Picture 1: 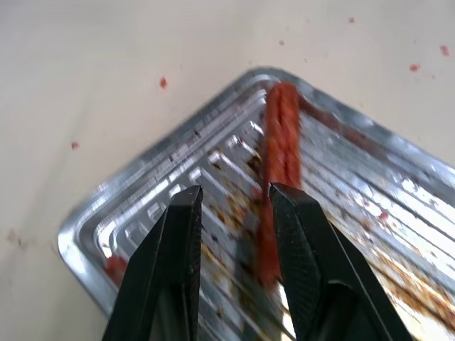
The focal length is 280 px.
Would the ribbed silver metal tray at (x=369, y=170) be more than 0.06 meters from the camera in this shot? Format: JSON {"result": true}
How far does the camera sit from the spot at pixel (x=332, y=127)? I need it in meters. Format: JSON {"result_m": 0.136}
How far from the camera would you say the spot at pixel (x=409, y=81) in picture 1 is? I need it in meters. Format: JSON {"result_m": 0.156}
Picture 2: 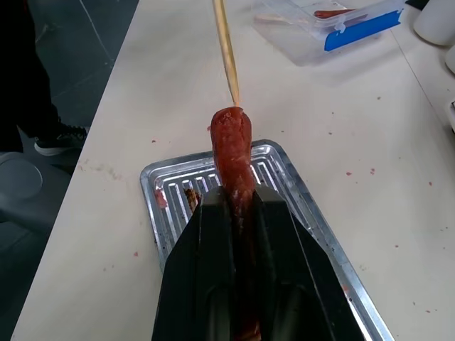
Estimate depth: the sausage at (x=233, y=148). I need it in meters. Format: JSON {"result_m": 0.093}
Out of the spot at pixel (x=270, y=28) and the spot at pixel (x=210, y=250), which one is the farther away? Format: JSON {"result": "spot at pixel (x=270, y=28)"}
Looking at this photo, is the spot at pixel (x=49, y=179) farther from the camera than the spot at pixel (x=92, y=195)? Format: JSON {"result": true}
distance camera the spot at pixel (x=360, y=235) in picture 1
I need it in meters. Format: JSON {"result_m": 0.113}
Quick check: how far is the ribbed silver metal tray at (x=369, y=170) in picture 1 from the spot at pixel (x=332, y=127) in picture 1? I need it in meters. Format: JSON {"result_m": 0.026}
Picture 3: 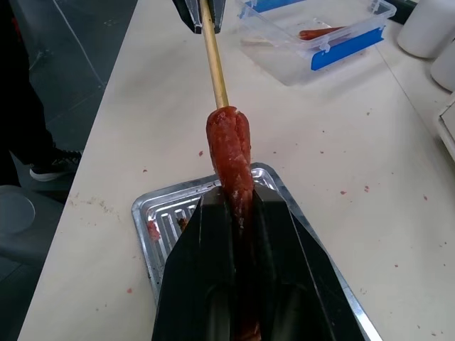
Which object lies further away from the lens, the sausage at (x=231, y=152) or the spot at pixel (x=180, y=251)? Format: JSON {"result": "sausage at (x=231, y=152)"}
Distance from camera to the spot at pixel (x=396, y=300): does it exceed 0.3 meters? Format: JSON {"result": false}
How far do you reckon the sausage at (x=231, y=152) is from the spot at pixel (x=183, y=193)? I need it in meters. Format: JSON {"result_m": 0.163}
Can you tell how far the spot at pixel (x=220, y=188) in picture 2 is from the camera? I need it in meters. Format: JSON {"result_m": 0.095}
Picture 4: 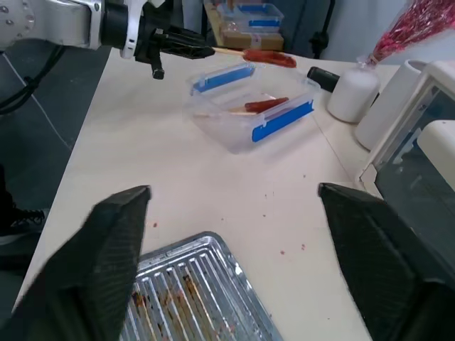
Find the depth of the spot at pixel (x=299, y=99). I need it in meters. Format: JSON {"result_m": 0.447}
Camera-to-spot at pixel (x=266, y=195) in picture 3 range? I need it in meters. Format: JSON {"result_m": 0.082}
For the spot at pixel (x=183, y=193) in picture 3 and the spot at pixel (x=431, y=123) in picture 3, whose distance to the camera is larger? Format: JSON {"result": "spot at pixel (x=431, y=123) in picture 3"}
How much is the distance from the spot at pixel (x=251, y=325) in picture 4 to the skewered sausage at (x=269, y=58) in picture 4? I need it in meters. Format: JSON {"result_m": 0.355}
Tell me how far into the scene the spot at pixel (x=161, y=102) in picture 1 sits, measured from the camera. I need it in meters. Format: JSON {"result_m": 0.151}
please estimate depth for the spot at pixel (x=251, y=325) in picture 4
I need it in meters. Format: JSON {"result_m": 0.247}
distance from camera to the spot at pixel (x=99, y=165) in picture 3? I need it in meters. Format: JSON {"result_m": 0.263}
